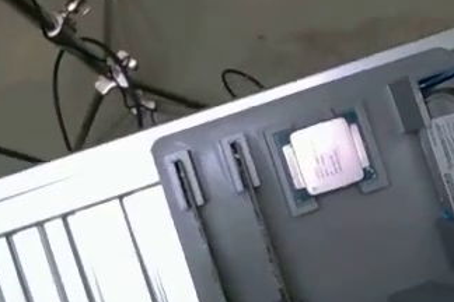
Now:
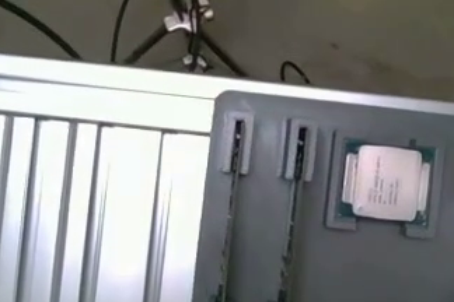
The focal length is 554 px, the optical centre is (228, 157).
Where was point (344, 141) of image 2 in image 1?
[274, 137]
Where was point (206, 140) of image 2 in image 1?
[160, 188]
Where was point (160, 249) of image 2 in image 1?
[163, 298]
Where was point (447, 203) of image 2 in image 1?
[387, 149]
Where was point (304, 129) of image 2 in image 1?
[234, 143]
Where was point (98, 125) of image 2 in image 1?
[62, 217]
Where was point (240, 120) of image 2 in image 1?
[176, 161]
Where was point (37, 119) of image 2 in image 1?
[7, 236]
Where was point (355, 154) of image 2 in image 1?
[288, 144]
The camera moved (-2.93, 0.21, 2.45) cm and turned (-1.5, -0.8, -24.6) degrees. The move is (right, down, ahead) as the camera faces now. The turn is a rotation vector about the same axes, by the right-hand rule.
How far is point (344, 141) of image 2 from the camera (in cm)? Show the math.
In image 1: (274, 137)
Lens distortion: small
Corrected for the turn = (274, 137) rotated by (1.5, 0.8, 24.6) degrees = (289, 146)
Shift in x = 289 - 344 = -55 px
Pixels from centre = 289 - 228 = 61 px
Depth = (focal length * move right - pixels from centre * move ahead) / shift = (554 * (-2.93) - 61 * 2.45) / (-55) = (-1623.22 - 149.45) / (-55) = -1772.67 / (-55) = 32.2 cm
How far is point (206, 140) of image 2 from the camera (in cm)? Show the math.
In image 1: (160, 188)
Lens distortion: small
Corrected for the turn = (160, 188) rotated by (1.5, 0.8, 24.6) degrees = (164, 144)
Shift in x = 164 - 206 = -42 px
Pixels from centre = 164 - 228 = -64 px
Depth = (focal length * move right - pixels from centre * move ahead) / shift = (554 * (-2.93) - (-64) * 2.45) / (-42) = (-1623.22 - (-156.8)) / (-42) = -1466.42 / (-42) = 34.9 cm
